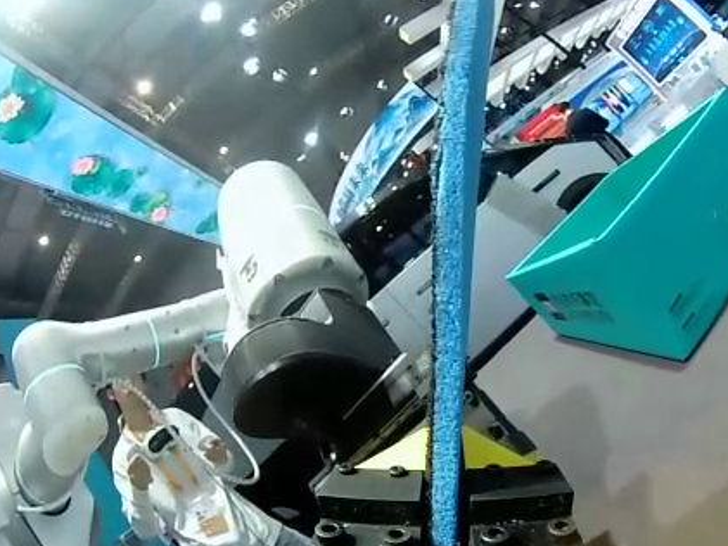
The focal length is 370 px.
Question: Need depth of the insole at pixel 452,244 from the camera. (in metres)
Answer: 0.068 metres

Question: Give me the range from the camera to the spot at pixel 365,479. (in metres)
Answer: 0.079 metres

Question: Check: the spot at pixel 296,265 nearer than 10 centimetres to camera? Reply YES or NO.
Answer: NO

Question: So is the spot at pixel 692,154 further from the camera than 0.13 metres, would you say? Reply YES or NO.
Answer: YES

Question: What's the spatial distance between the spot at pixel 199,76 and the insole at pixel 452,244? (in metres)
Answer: 6.361 metres

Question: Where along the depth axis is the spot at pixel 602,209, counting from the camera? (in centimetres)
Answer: 57.0 centimetres

